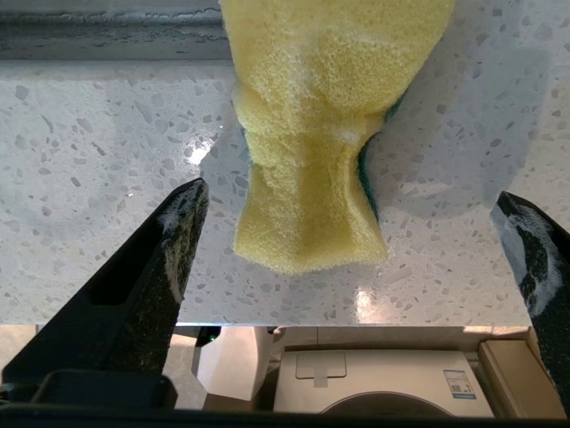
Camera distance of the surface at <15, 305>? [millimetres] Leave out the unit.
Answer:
167
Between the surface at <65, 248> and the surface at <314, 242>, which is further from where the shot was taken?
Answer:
surface at <65, 248>
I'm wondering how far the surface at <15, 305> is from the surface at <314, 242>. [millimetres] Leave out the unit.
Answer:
133
